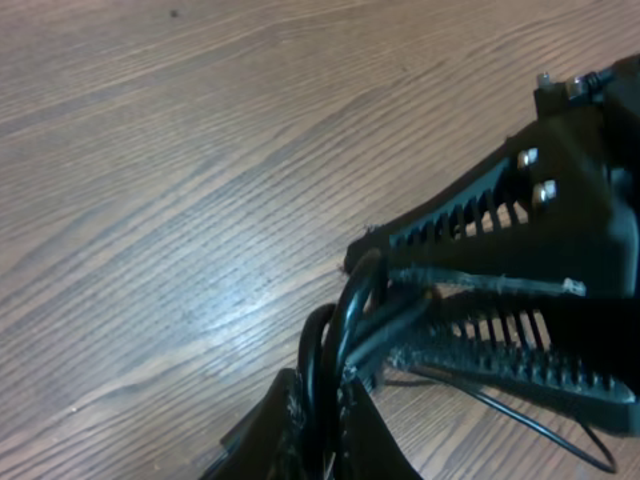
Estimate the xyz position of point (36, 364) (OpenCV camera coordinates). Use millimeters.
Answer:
(-186, 82, 285)

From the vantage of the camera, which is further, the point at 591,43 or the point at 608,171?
the point at 591,43

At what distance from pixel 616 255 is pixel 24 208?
35.5cm

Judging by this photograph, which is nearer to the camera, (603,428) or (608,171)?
(608,171)

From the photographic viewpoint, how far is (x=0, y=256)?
0.299 metres

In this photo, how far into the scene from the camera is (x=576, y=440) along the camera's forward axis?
14.07 inches

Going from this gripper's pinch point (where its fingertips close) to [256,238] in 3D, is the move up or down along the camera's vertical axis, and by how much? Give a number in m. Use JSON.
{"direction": "up", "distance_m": 0.035}

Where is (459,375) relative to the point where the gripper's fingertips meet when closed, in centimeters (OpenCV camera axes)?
(4.4, 1.0, 4.3)

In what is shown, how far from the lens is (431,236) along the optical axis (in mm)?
138

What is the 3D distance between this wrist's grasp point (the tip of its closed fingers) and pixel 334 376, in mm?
5

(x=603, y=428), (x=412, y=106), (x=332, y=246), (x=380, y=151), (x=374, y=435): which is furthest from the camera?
(x=412, y=106)

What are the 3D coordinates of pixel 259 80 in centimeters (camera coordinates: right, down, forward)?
(-5.5, -14.4, 39.3)

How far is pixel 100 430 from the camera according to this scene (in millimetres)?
282

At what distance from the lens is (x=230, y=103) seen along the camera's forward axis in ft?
1.243

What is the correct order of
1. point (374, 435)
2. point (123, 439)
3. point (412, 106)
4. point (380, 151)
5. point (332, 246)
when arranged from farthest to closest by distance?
point (412, 106) → point (380, 151) → point (332, 246) → point (123, 439) → point (374, 435)

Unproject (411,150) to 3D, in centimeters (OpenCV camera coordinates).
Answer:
(8.6, -8.5, 40.9)

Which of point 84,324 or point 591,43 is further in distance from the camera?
point 591,43

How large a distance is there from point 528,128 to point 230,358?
25.3cm

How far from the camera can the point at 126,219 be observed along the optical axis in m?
0.327

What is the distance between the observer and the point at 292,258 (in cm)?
34.9

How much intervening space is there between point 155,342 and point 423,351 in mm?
227

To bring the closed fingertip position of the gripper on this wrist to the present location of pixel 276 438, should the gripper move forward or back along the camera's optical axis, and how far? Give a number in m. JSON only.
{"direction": "back", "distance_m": 0.030}

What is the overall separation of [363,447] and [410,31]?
477 millimetres

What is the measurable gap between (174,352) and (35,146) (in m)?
0.189

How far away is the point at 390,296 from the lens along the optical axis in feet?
0.428

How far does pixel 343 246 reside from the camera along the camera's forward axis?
36.2 cm

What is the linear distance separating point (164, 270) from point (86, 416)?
108mm
